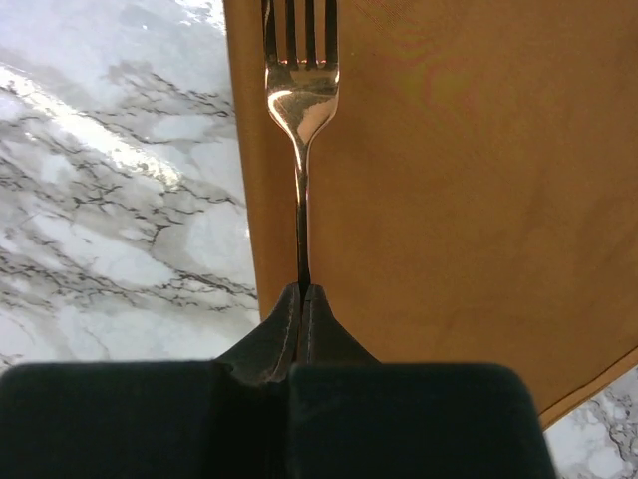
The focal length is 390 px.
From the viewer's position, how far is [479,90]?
17.9cm

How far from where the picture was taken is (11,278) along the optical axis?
0.212 meters

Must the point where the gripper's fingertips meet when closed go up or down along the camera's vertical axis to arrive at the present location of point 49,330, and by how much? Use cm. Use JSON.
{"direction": "down", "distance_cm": 3.2}

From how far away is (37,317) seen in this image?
0.222 meters

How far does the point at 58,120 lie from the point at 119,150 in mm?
30

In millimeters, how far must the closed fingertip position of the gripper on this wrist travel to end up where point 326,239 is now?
60

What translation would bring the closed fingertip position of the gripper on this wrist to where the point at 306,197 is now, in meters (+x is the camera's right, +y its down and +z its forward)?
(0.001, -0.035, -0.010)

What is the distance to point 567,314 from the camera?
0.227 m

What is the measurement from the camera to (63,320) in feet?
0.730

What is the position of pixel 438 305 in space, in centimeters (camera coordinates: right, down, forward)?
(6.6, 3.7, 22.3)

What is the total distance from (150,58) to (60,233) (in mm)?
102

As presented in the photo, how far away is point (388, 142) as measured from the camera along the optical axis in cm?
18.7

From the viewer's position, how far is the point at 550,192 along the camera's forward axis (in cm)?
19.9

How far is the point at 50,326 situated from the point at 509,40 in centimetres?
28.3

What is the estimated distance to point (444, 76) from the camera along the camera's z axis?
177mm

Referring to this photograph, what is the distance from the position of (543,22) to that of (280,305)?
16.7 cm

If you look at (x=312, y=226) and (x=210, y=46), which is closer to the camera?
(x=210, y=46)

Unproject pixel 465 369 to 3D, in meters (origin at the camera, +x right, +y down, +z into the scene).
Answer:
(0.012, 0.011, 0.033)

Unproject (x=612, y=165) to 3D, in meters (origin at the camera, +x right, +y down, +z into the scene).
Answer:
(0.146, -0.038, 0.194)

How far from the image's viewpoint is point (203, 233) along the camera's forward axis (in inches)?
8.04

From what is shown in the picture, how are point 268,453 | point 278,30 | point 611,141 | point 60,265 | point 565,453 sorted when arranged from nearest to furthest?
point 268,453, point 278,30, point 611,141, point 60,265, point 565,453

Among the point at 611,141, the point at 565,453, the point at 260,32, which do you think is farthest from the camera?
the point at 565,453

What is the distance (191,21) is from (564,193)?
0.645ft

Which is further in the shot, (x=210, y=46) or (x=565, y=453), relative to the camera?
(x=565, y=453)

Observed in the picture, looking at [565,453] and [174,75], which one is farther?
[565,453]

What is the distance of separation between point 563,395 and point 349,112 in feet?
0.743

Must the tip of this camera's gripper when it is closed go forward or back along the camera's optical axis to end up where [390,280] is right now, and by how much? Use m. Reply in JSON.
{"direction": "forward", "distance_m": 0.067}
